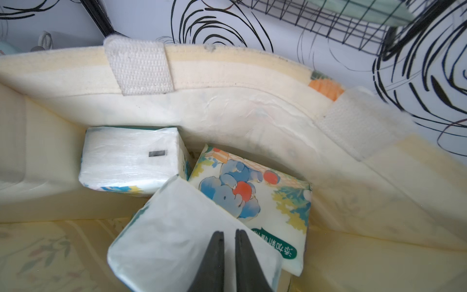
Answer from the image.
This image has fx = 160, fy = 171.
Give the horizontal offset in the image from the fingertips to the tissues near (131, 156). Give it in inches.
Something like 3.6 inches left.
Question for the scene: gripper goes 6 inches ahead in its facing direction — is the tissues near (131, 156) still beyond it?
no
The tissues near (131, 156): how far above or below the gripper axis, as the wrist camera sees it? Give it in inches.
Roughly 0.4 inches up.
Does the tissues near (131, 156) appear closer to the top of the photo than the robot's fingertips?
Yes.
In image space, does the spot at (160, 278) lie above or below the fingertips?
The spot at (160, 278) appears below the fingertips in the 2D image.
